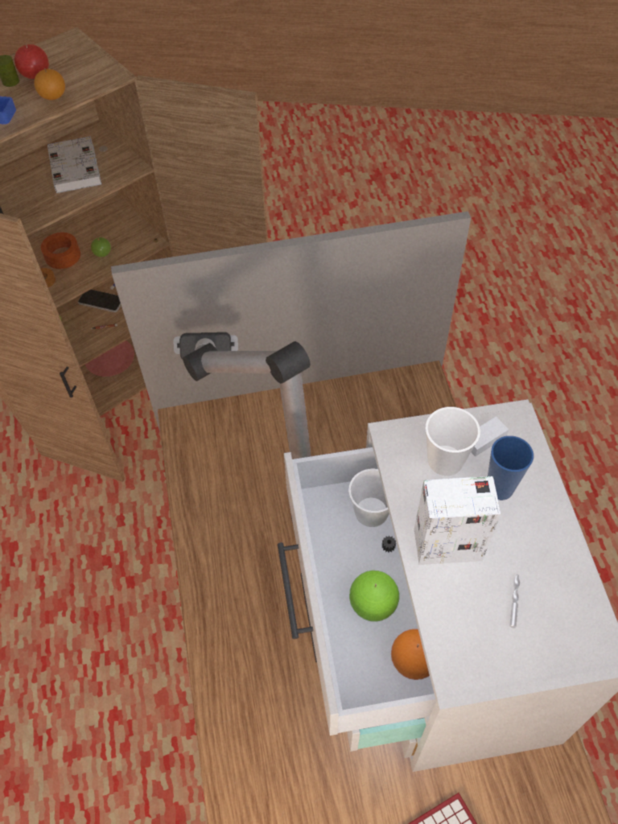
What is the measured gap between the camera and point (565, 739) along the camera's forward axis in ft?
4.997

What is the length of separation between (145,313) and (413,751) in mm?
1010

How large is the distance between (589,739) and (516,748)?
3.017 feet

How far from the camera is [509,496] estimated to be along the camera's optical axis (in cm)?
134.6

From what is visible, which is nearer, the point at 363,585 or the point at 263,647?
the point at 363,585

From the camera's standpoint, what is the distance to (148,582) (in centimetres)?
257.2

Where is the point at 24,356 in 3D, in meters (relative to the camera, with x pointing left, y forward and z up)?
(0.797, 2.300, 0.157)

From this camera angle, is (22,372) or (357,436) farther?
(22,372)

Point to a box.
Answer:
(455, 520)

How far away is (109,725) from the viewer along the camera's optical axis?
233.0cm

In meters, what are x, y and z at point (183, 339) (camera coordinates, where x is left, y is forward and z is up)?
(0.258, 1.683, 0.148)

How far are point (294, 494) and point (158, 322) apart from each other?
0.575m

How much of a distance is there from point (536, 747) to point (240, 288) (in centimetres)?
107.1

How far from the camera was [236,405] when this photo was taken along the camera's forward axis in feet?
6.580

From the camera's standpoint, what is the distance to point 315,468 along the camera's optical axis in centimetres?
147.6

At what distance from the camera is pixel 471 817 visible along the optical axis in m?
1.473

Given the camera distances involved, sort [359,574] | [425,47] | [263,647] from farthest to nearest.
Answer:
[425,47]
[263,647]
[359,574]

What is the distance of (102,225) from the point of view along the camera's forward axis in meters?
2.637
